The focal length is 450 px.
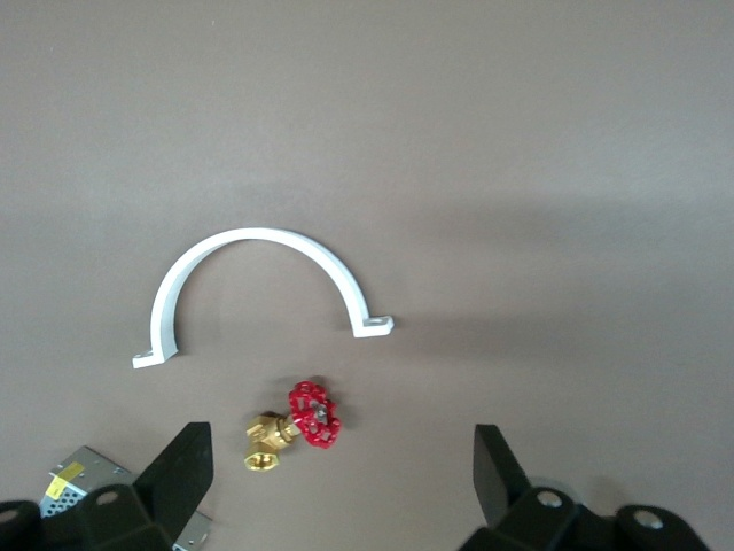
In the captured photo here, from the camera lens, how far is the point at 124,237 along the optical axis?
34.5cm

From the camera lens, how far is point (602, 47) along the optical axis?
309 millimetres

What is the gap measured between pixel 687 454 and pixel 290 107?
16.31 inches

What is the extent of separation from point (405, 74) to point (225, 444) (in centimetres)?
32.5

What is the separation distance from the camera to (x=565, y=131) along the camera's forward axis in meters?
0.32

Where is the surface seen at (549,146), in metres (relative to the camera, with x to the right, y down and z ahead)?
(0.130, -0.097, 0.322)

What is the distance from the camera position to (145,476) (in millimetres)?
116

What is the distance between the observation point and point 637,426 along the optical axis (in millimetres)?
355

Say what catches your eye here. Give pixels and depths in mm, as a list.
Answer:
- white curved clamp [263, 234]: 323 mm
- red handle [309, 402]: 326 mm

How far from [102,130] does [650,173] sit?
16.07 inches

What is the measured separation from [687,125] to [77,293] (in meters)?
0.48

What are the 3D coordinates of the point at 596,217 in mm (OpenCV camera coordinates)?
(168, -47, 329)

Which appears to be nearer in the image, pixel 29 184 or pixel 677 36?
pixel 677 36

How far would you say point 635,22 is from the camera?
1.004ft

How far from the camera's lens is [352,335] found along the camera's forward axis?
35.1 centimetres

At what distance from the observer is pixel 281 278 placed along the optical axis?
34.5cm

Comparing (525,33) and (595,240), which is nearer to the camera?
(525,33)
